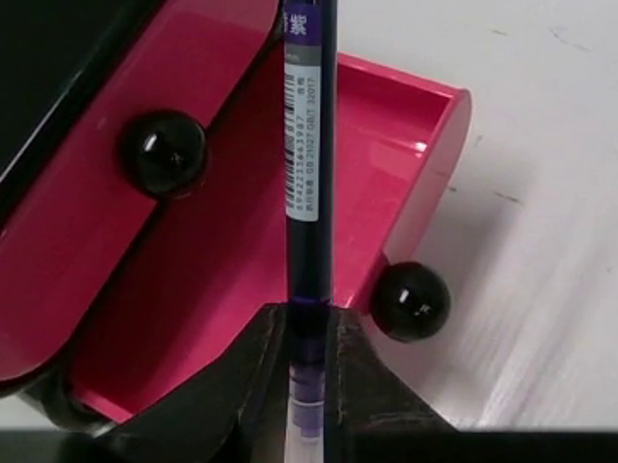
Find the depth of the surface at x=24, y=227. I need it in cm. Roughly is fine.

20 cm or so.

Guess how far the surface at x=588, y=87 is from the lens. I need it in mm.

About 360 mm from the camera.

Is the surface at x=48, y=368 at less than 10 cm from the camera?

no

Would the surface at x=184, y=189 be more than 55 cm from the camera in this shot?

no

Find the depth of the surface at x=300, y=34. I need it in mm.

Its depth is about 121 mm.

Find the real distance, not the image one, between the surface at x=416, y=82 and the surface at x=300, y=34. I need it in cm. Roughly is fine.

About 16 cm, straight-line.

